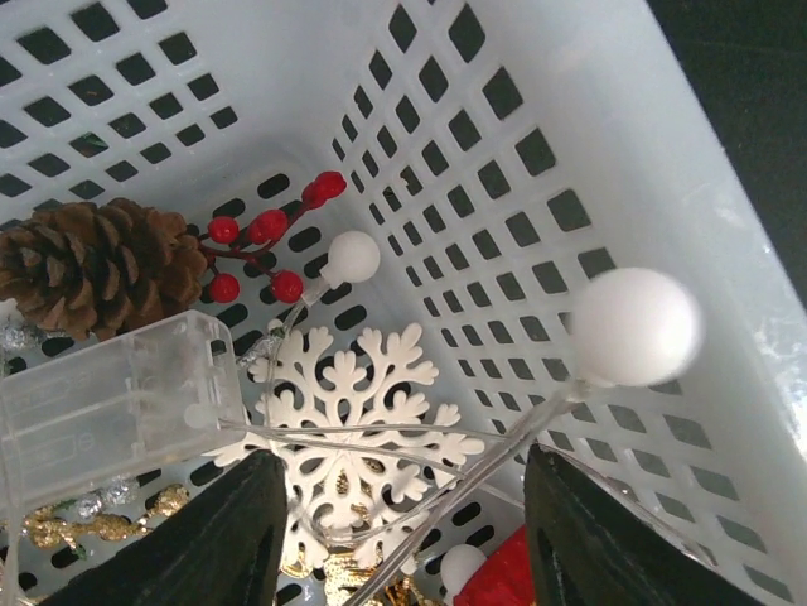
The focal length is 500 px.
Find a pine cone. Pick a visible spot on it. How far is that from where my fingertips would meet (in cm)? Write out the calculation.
Where the fingertips would meet: pixel (408, 477), depth ≈ 9.6 cm
Pine cone: pixel (107, 270), depth ≈ 11.6 cm
Ahead = object depth − fingertip depth = 11.6 − 9.6 = 2.0 cm
Right of the fingertips ≈ -7.1 cm
Down from the fingertips ≈ -4.2 cm
Straight-line distance = √(ahead² + right² + down²) = √(2.0² + (-7.1)² + (-4.2)²) = 8.5 cm
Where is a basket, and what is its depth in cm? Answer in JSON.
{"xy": [525, 148], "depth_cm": 7.6}
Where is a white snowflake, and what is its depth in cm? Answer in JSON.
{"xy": [341, 486], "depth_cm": 15.6}
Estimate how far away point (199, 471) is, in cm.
15.5
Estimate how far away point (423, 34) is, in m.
0.081
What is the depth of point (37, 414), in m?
0.123
